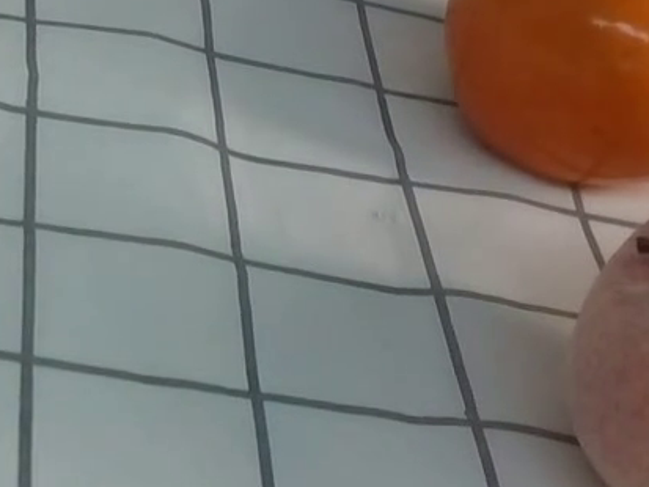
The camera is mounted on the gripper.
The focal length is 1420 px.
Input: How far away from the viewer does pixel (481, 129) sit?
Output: 388 mm
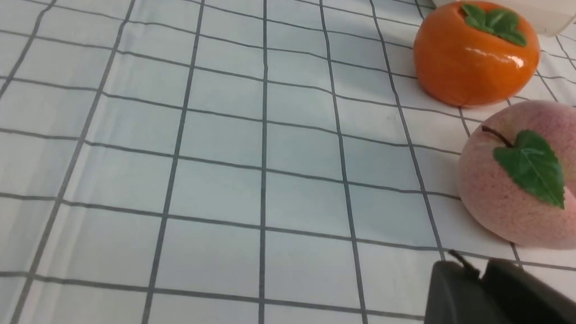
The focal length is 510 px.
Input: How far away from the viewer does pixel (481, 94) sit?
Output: 352 mm
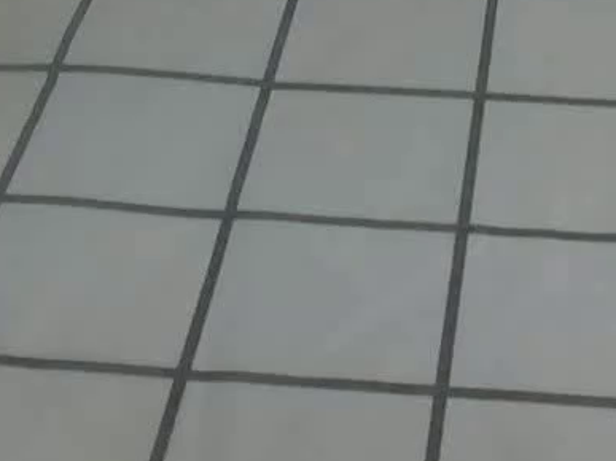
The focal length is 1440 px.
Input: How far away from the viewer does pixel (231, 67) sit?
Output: 325 mm
